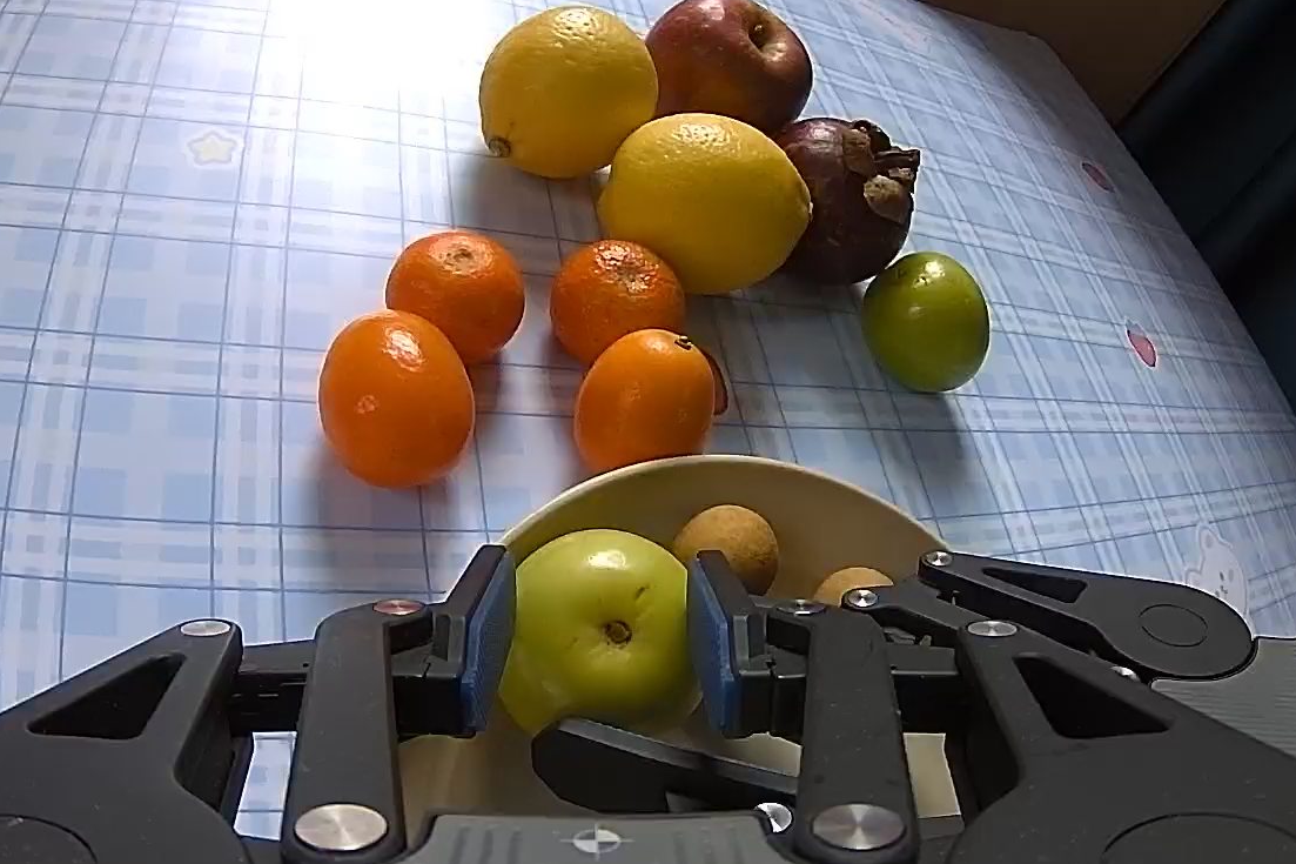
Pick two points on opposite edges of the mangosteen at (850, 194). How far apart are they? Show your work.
True span ≈ 5.7 cm
Opposite edges: (844, 120), (859, 283)
Apparent span = √((859 − 844)² + (283 − 120)²) = 164 px
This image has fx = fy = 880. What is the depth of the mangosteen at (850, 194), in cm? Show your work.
Distance = focal length × true span ÷ apparent span = 880 × 5.7 ÷ 164 = 30.6 cm
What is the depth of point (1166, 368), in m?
0.411
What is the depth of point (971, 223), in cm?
39.9
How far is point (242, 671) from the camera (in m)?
0.090
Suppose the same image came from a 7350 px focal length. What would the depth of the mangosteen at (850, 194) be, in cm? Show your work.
Distance = focal length × true span ÷ apparent span = 7350 × 5.7 ÷ 164 = 255.5 cm
